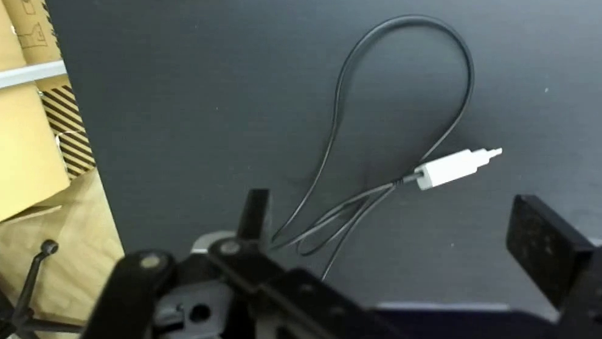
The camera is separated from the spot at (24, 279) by 2.07 meters.
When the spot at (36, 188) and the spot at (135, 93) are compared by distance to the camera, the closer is the spot at (135, 93).
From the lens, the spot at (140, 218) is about 0.66 meters away.
